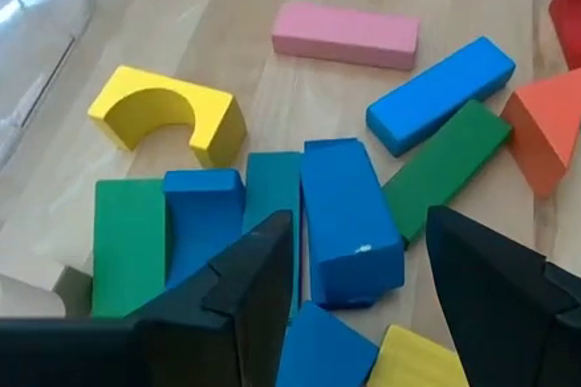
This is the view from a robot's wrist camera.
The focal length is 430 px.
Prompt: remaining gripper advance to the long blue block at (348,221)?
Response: Moving straight along its axis, the tool tip reaches the level of the long blue block at (348,221) after 0.04m.

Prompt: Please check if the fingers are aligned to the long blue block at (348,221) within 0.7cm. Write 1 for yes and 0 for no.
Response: 0

